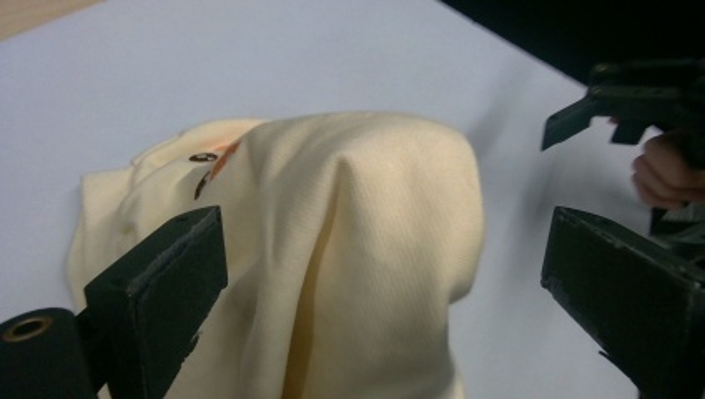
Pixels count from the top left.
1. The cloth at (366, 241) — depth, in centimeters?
Around 8.7 cm.
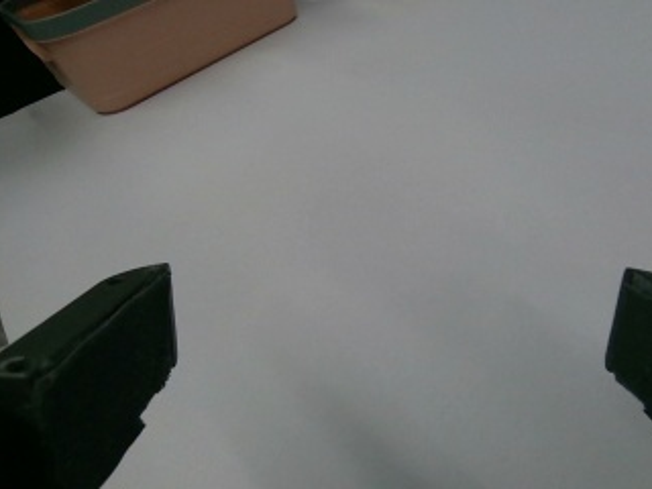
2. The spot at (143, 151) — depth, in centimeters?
Around 36.1 cm.
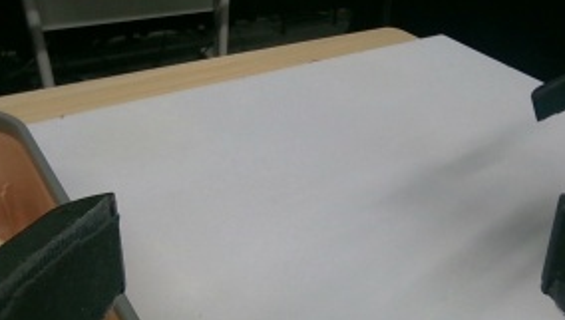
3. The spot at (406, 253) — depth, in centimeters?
Around 32.1 cm.
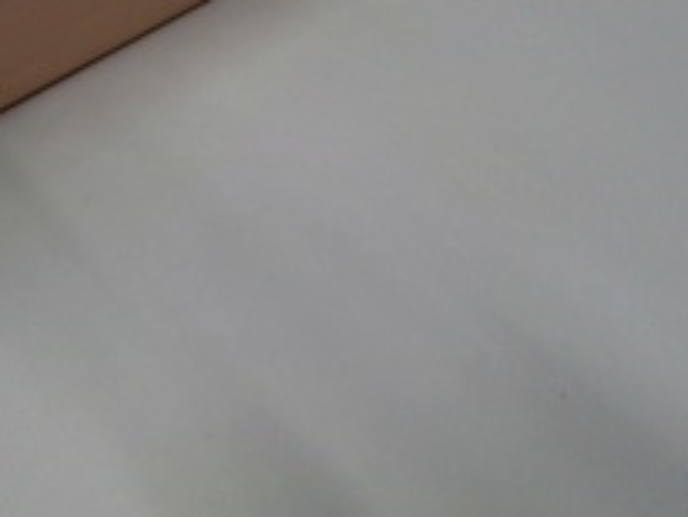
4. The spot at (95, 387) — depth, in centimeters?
Around 22.9 cm.
